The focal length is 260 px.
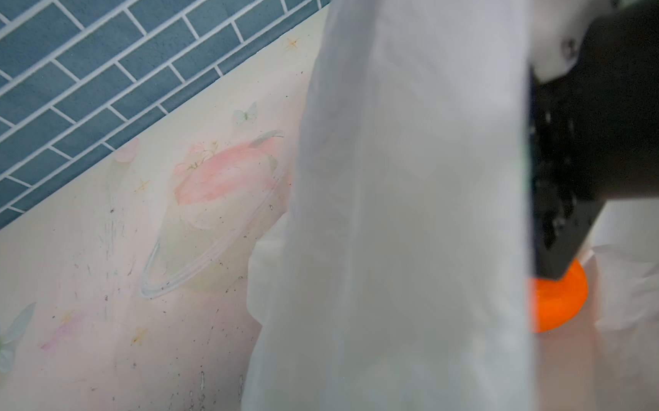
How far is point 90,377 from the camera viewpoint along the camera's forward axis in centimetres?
27.8

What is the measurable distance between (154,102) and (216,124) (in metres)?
0.14

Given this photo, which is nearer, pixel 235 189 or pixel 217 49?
pixel 235 189

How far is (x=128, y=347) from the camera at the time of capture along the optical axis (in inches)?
11.20

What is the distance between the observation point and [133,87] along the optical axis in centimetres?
41.8

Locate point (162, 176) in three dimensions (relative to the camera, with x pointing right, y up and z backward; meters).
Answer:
(-0.262, 0.041, -0.391)

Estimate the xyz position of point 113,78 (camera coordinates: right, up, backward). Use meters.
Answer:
(-0.337, 0.184, -0.396)

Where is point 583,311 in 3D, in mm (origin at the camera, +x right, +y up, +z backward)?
(207, -81, -215)

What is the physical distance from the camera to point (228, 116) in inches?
16.30

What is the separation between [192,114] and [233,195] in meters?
0.19

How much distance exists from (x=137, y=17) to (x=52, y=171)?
0.943 ft

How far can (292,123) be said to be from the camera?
0.38m

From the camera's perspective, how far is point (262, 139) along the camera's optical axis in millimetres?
376

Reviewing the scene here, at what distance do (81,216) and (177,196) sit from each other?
183mm

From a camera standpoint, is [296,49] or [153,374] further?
[296,49]

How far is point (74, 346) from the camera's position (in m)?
0.30

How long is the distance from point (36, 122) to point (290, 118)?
15.10 inches

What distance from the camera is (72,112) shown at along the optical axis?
0.39 meters

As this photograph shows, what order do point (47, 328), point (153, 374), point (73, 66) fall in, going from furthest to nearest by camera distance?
point (73, 66), point (47, 328), point (153, 374)

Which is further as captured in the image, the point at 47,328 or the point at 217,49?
the point at 217,49

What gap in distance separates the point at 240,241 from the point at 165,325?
125mm

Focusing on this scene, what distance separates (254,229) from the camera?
31.5 cm

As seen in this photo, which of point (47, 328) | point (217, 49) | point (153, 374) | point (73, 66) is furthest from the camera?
point (217, 49)
